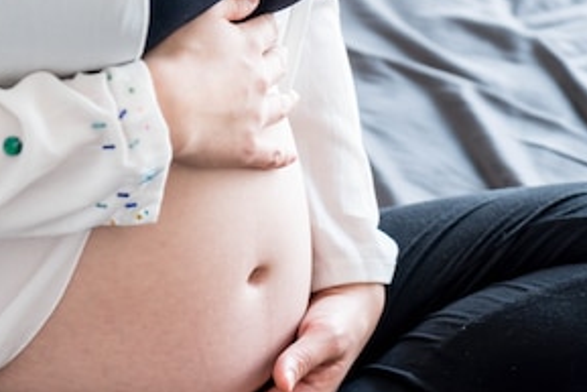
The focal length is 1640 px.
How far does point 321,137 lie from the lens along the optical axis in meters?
1.29

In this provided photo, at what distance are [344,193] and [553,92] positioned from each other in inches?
23.3

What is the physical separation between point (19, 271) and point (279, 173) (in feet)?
0.74

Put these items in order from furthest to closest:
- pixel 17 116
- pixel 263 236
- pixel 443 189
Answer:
pixel 443 189
pixel 263 236
pixel 17 116

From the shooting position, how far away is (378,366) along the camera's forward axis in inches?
48.1

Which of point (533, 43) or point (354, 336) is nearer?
point (354, 336)

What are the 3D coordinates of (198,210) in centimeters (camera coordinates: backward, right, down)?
(-108, -6, 1)

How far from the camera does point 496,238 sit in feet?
4.30

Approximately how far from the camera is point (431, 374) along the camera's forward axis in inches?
47.0

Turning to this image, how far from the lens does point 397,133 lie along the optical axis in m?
1.72

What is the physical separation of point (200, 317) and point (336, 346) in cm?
13

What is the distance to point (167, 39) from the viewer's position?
41.7 inches

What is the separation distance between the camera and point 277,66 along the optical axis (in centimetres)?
115

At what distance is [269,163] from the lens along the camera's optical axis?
1.12 metres

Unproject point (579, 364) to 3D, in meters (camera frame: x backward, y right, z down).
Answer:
(-1.20, 0.21, 0.12)

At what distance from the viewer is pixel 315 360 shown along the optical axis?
1151 millimetres

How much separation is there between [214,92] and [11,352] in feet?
0.69

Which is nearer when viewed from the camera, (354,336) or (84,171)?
(84,171)

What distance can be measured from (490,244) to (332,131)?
16cm

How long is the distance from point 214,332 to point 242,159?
4.6 inches

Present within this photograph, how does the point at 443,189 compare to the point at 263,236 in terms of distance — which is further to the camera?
the point at 443,189

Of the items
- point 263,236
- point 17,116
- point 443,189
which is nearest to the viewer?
point 17,116

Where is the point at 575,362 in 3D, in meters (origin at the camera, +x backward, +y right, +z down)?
(-1.20, 0.21, 0.12)
